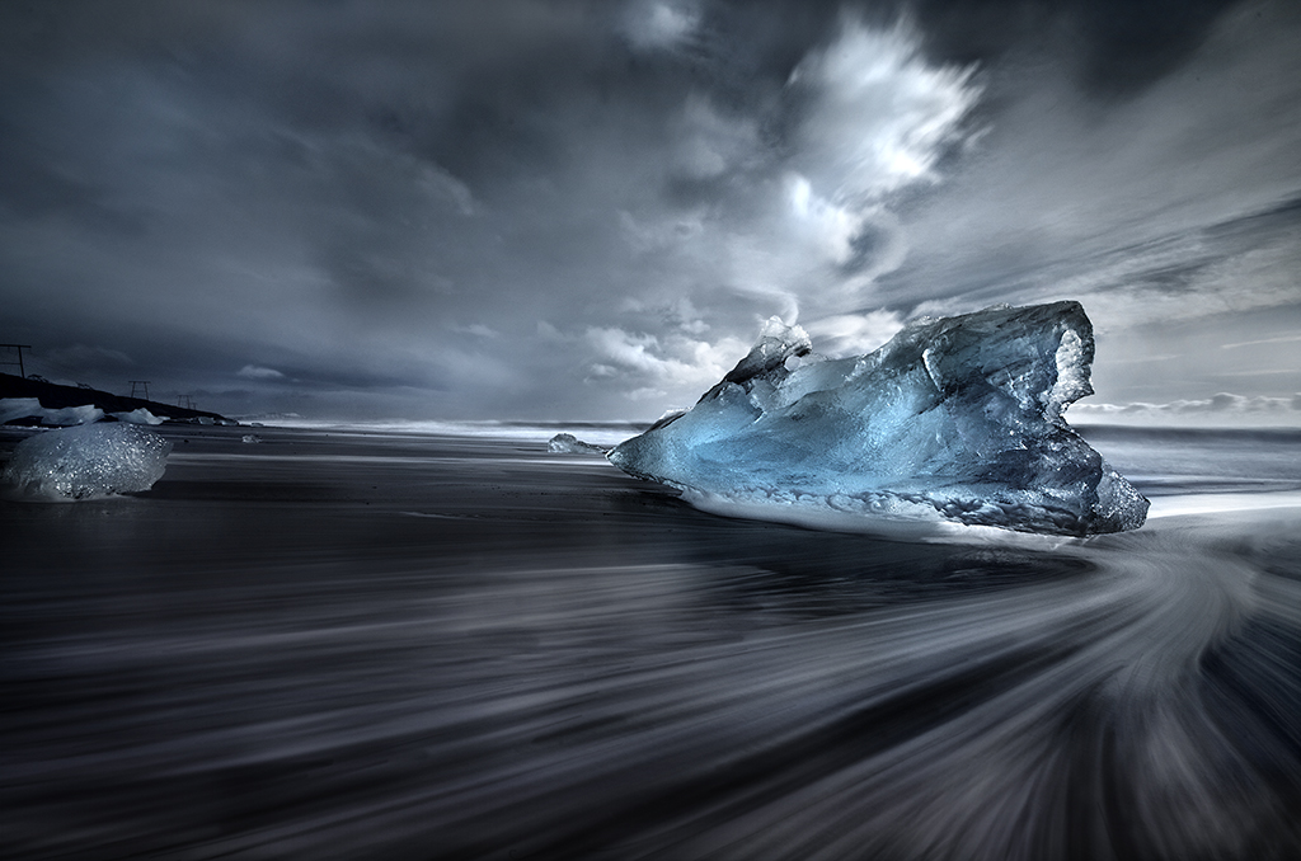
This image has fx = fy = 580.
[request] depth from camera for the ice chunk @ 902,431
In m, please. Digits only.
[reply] 2.94
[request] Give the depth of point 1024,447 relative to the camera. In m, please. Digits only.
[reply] 2.67
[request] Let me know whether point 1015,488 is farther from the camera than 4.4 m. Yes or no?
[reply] No
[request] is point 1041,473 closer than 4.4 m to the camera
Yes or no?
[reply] Yes
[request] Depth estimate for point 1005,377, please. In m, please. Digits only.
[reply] 2.79
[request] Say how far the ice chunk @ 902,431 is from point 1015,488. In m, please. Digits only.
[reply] 0.56
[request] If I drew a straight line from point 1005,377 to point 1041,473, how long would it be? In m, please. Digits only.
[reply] 0.49
